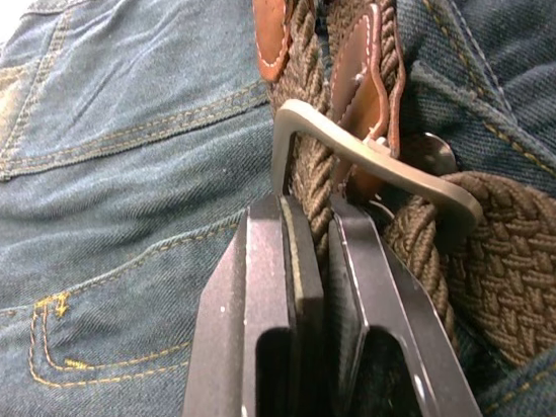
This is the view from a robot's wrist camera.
Report the depth value at point column 2, row 149. (Unit: mm) A rough figure will do. Tell me briefly. I'd say 249 mm.
depth from camera for point column 339, row 259
(Unit: mm) A rough figure will do. Tell me briefly. I'd say 68 mm.
Say the depth of point column 506, row 293. (Unit: mm) A rough figure will do. Tell me briefly. I'd say 78 mm.
Which is nearest the camera out of point column 24, row 128 and point column 345, row 314? Tell me briefly. Point column 345, row 314 is closer.
depth of point column 215, row 31
(Unit: mm) A rough figure will do. Tell me briefly. Point column 215, row 31 sits about 207 mm away.
Give the depth of point column 550, row 75 relative to the camera. (Unit: mm) A rough figure will do. Tell me briefly. I'd estimate 107 mm.
Estimate how far point column 2, row 149 lies from point column 550, row 75 in the physical scene. (Unit: mm) A rough figure will do. Tell me briefly. My estimate is 287 mm.
How far apart are point column 24, row 128 and point column 506, row 293 in real space, point to point in mm? A rough figure will do. Tell me briefly. approx 279 mm
